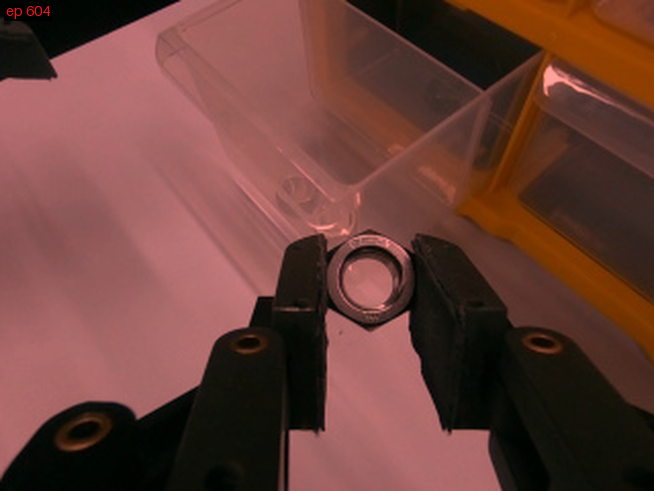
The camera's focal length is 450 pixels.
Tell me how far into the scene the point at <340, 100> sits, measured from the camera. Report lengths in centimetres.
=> 25.8 centimeters.
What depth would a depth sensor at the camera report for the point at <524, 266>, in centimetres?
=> 23.1 centimeters.
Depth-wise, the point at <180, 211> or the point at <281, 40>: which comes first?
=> The point at <281, 40>.
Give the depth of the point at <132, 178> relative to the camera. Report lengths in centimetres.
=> 27.8 centimeters.
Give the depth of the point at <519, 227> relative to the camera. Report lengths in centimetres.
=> 21.7 centimeters.
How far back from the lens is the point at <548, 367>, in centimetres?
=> 6.3 centimeters.
